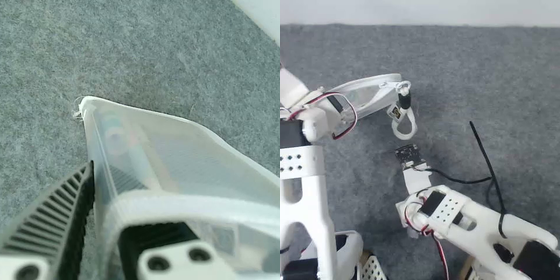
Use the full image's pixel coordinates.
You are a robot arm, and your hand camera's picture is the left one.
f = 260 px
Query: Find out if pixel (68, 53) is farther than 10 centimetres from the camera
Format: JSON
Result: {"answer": true}
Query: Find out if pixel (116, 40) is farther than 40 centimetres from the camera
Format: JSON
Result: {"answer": false}
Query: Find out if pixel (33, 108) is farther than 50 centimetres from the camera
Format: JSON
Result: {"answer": false}
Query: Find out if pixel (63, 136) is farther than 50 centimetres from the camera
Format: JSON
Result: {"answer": false}
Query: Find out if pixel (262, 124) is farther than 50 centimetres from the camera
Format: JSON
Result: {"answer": false}
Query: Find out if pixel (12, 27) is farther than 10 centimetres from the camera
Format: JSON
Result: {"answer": true}
